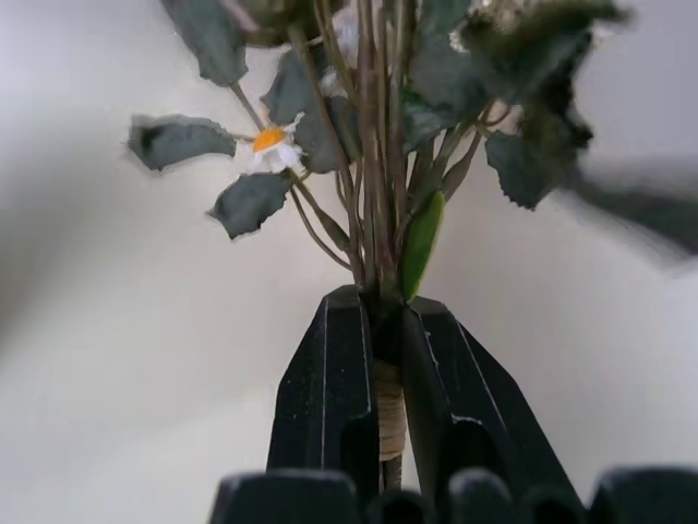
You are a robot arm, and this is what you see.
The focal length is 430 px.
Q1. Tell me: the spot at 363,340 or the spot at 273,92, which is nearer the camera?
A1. spot at 363,340

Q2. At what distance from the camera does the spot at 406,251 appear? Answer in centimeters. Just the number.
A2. 9.1

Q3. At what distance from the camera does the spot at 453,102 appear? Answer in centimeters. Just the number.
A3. 8.3

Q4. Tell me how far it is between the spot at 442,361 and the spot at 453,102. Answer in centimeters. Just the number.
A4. 5.0

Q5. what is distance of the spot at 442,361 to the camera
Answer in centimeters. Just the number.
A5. 6.9

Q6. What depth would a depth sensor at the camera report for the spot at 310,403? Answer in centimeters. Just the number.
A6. 6.2

